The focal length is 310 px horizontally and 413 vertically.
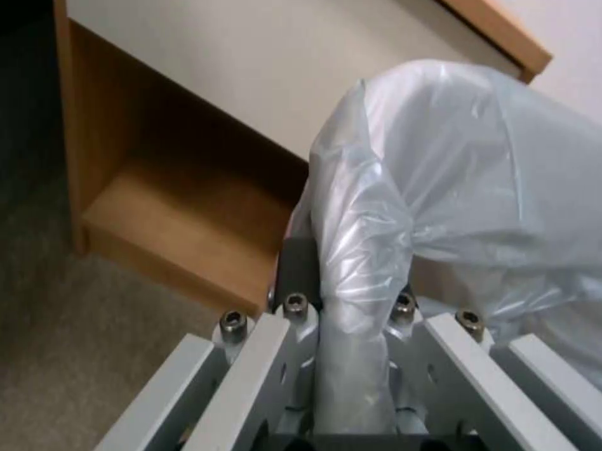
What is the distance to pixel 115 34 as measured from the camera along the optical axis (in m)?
0.27

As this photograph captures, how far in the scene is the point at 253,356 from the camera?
7.8 cm

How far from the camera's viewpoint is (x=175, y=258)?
449 millimetres

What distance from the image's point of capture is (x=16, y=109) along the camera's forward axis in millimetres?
435

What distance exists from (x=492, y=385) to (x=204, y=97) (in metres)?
0.29

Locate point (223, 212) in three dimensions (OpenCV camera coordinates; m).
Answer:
(-0.132, -0.017, 0.529)

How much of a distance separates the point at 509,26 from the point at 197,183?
0.46 m

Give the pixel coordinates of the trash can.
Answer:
(442, 279)

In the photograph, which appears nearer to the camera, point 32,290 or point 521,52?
point 521,52

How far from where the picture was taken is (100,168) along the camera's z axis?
42.2cm

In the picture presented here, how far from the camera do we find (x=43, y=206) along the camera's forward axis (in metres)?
0.46

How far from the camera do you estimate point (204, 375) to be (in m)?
0.08

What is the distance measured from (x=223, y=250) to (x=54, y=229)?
0.797 feet

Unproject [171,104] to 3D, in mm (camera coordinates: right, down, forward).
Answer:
(-250, -175, 595)

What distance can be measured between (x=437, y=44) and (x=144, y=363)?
17.32 inches

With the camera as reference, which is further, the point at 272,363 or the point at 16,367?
the point at 16,367

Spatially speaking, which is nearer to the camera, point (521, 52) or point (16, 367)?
point (521, 52)

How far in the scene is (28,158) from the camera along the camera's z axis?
47.5 centimetres
